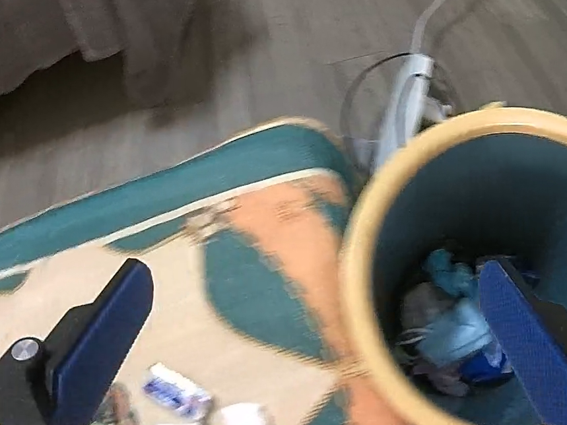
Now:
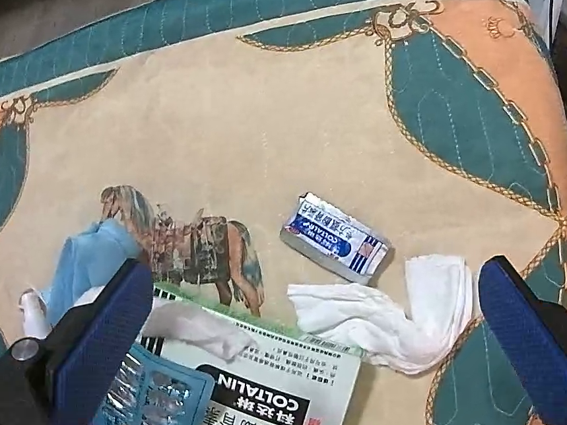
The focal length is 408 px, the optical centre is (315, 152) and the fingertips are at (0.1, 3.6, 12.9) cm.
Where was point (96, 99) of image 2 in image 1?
[21, 292]
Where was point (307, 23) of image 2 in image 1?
[145, 231]
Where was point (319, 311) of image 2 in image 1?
out of view
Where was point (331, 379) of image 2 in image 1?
out of view
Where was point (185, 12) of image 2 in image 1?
[70, 222]
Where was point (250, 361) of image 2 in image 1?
out of view
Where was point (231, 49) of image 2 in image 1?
[100, 254]
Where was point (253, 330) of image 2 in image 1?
out of view
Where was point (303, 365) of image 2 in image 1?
out of view
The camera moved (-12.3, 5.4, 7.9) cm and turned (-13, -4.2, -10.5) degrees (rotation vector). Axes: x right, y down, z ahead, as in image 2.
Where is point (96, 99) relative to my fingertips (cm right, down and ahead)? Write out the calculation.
Match in image 1: (21, 292)
Lens distortion: too large to triangulate
Depth by eye: about 28.1 cm
Right of the camera: about -17.0 cm
Down from the camera: about -4.2 cm
From the fingertips = (right, down, depth) - fingertips = (-17.0, -4.2, 28.1) - (0.1, 3.6, 12.9) = (-17.1, -7.8, 15.2) cm
Between the fingers? no
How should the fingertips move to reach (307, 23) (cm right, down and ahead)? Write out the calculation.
Match in image 1: (145, 231)
Lens distortion: too large to triangulate
Depth by eye: about 26.5 cm
Right of the camera: about -0.6 cm
Down from the camera: about -8.7 cm
From the fingertips = (right, down, depth) - fingertips = (-0.6, -8.7, 26.5) - (0.1, 3.6, 12.9) = (-0.7, -12.3, 13.6) cm
Between the fingers? no
